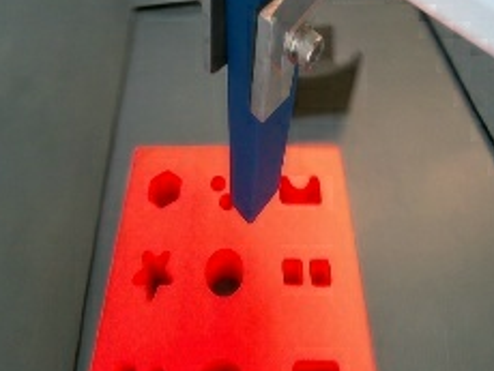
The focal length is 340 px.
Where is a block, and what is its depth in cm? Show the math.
Location: (207, 309)
Edges: (110, 280), (359, 280)
Size in pixels = 359 - 110 = 249 px
True size: about 22.7 cm
Depth = focal length * true size / size in pixels = 340 * 22.7 / 249 = 31.0 cm
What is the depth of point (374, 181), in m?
0.41
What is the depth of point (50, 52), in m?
0.43
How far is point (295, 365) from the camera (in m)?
0.27
